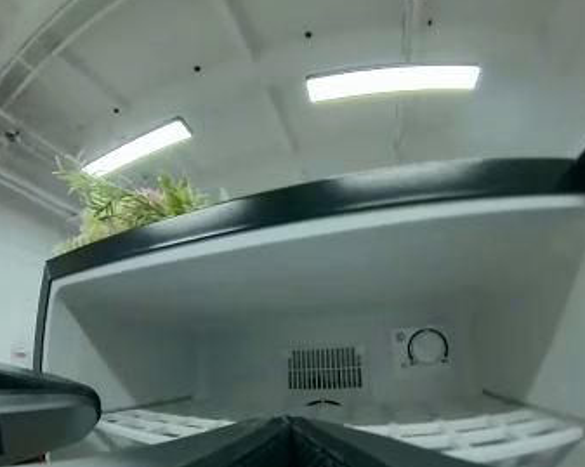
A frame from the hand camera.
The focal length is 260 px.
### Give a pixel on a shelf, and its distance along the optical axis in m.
(504, 426), 0.11 m

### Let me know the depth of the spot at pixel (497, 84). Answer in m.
2.34 m.

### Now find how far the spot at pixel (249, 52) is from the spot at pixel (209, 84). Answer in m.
0.56 m.

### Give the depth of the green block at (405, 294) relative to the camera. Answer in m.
No green block in view.

